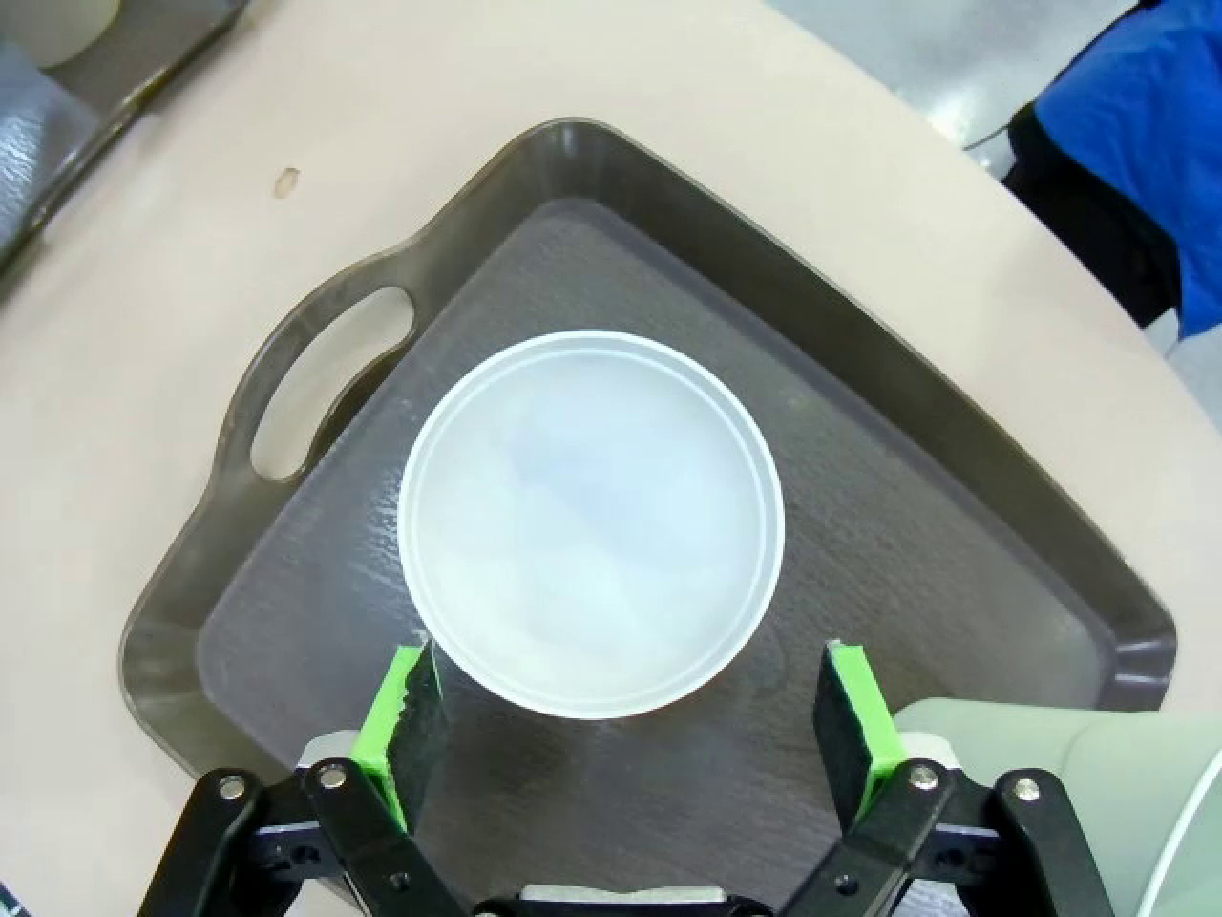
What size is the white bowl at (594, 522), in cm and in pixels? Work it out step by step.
Physical size: about 11.4 cm
Opposite edges: (590, 331), (590, 719)
Size in the image = 719 - 331 = 388 px
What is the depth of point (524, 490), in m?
0.237
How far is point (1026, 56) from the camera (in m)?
1.434
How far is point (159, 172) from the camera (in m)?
0.253
